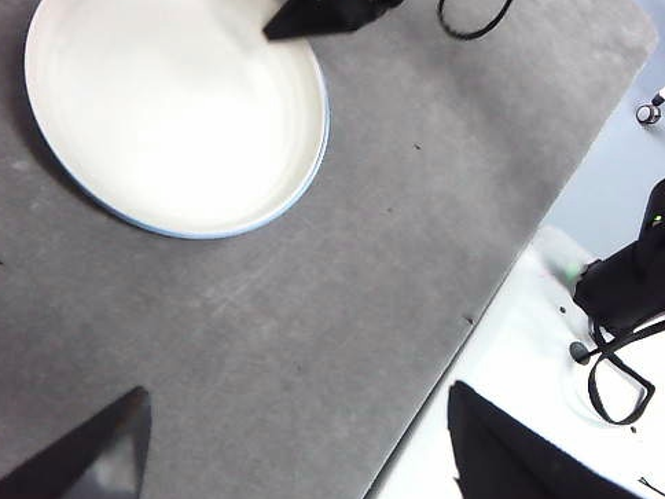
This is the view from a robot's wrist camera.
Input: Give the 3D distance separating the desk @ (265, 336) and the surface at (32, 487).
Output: 329 mm
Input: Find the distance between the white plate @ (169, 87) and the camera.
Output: 467 mm
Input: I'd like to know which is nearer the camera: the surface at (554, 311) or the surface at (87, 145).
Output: The surface at (87, 145)
